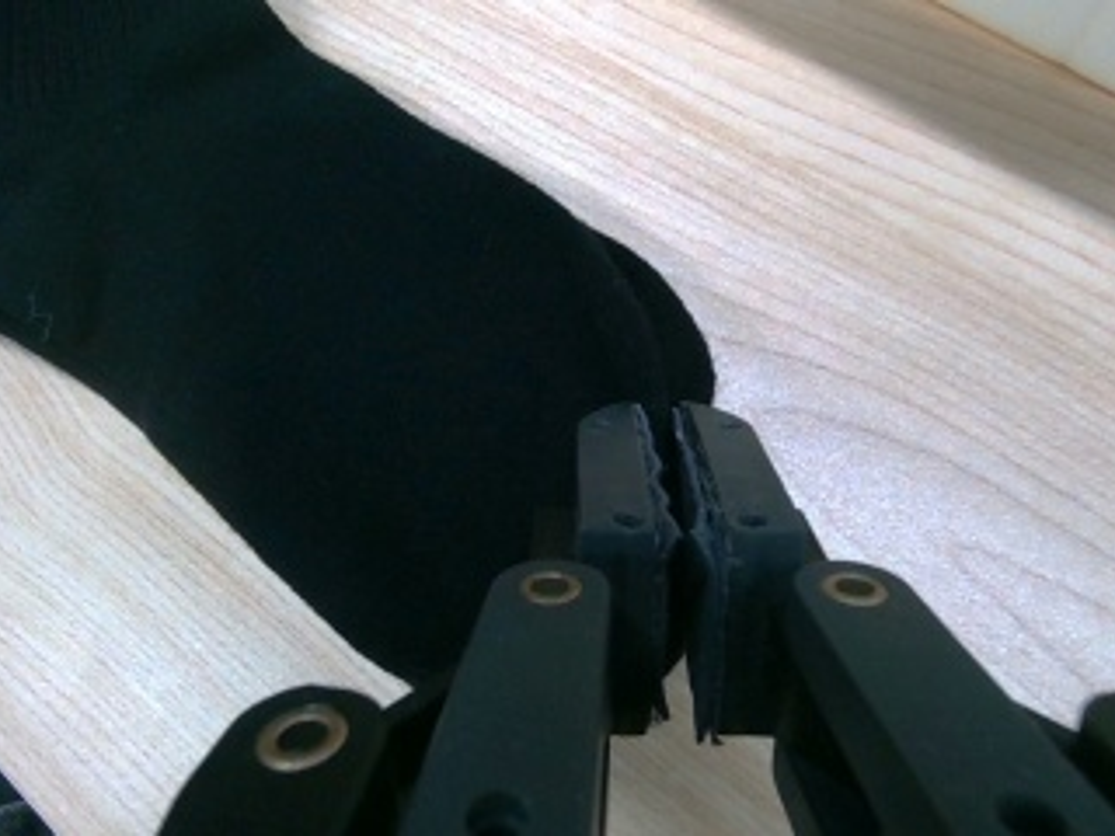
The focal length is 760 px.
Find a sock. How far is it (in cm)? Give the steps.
Position in the image: (346, 315)
Endpoints: (136, 421), (389, 106)
Apparent size = sqrt((389 - 136)^2 + (421 - 106)^2) = 404 px
Actual size: about 7.9 cm
Distance = focal length * actual size / apparent size = 760 * 7.9 / 404 = 14.9 cm
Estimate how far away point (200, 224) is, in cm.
15.3
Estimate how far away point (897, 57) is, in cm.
14.7
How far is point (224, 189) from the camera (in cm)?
15.5
